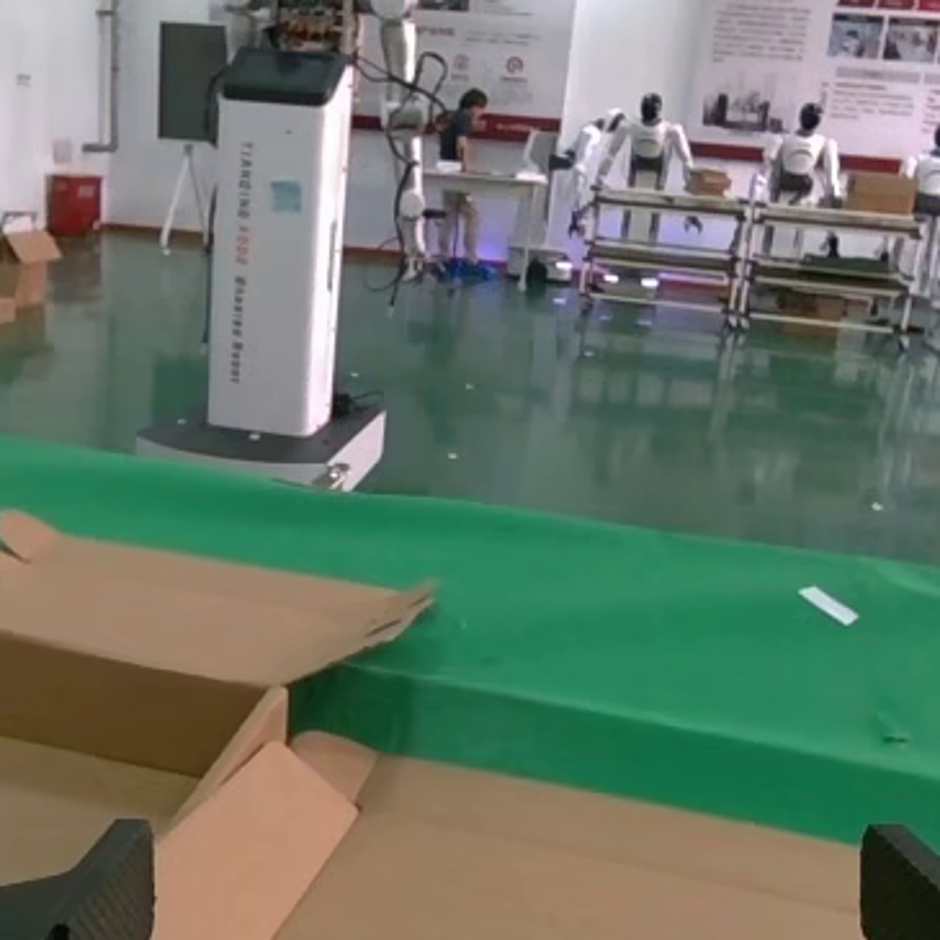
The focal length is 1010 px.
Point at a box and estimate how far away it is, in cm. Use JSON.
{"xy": [874, 191], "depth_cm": 589.4}
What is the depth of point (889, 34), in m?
6.095
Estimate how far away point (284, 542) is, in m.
0.740
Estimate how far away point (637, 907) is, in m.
0.389
